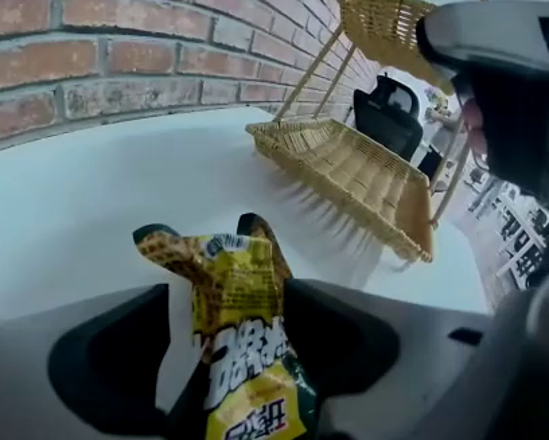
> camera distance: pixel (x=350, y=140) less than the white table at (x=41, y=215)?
no
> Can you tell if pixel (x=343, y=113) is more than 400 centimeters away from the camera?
no
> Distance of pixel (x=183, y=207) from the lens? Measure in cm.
16.9
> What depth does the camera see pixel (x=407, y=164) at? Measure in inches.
13.4
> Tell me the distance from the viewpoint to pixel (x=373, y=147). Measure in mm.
357
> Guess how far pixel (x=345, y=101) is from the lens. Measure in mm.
1386
